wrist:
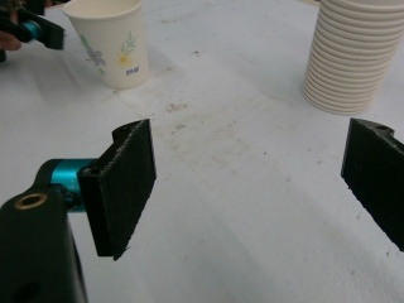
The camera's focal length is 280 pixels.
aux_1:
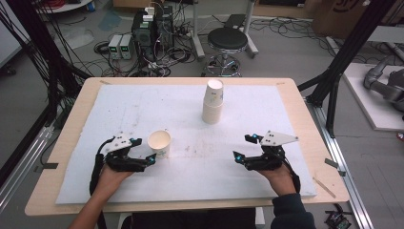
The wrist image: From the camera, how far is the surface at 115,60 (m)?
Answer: 0.279 m
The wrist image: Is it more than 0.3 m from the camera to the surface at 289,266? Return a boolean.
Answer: false
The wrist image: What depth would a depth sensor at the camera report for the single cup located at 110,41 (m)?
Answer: 0.263 m
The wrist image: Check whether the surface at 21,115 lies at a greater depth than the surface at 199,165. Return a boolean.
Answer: true
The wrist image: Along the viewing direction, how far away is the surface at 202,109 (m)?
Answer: 0.275 m
